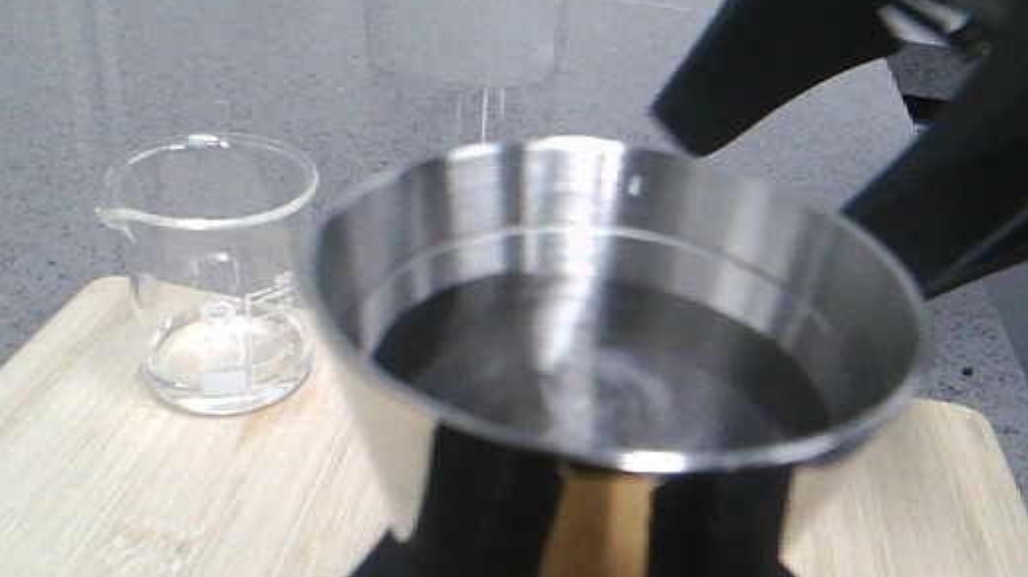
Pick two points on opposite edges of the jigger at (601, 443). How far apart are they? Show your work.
Real size ~ 4.1 cm
Edge pixels: (390, 506), (923, 349)
Size in pixels = sqrt((923 - 390)**2 + (506 - 349)**2) = 556 px
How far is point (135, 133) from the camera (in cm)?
44.1
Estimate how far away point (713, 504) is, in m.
0.06
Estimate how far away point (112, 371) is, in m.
0.27
